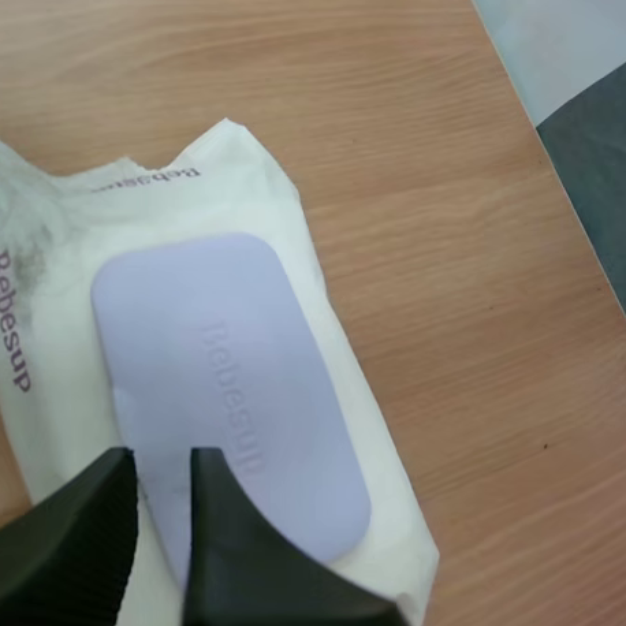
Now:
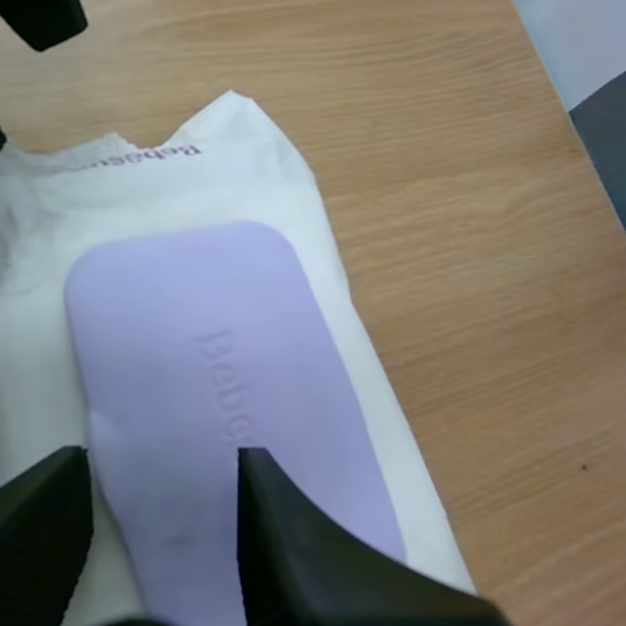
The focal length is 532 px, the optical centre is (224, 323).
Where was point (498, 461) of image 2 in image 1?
[466, 441]
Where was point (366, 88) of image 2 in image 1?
[349, 109]
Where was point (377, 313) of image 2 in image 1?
[358, 311]
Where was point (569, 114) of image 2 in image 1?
[536, 129]
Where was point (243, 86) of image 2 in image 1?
[239, 111]
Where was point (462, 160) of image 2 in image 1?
[436, 173]
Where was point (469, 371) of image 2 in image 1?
[440, 361]
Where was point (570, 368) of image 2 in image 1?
[533, 358]
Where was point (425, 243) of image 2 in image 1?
[401, 248]
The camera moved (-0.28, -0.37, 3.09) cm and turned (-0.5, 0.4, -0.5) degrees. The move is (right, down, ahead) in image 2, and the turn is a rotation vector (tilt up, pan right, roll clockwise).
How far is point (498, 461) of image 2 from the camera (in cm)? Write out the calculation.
Same point in image 1: (466, 441)
Lens distortion: small
With the camera's turn undone = (466, 441) rotated by (0.5, -0.4, 0.5) degrees = (460, 438)
Parallax in x = 460 - 498 = -38 px
Pixels from centre = 460 - 224 = 236 px
Depth = (focal length * move right - pixels from centre * move ahead) / parallax = (532 * (-0.28) - 236 * 3.09) / (-38) = (-148.96 - 729.24) / (-38) = -878.2 / (-38) = 23.1 cm
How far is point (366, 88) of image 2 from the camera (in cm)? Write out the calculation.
Same point in image 1: (349, 109)
Lens distortion: small
With the camera's turn undone = (349, 109) rotated by (0.5, -0.4, 0.5) degrees = (347, 105)
Parallax in x = 347 - 366 = -19 px
Pixels from centre = 347 - 224 = 123 px
Depth = (focal length * move right - pixels from centre * move ahead) / parallax = (532 * (-0.28) - 123 * 3.09) / (-19) = (-148.96 - 380.07) / (-19) = -529.03 / (-19) = 27.8 cm
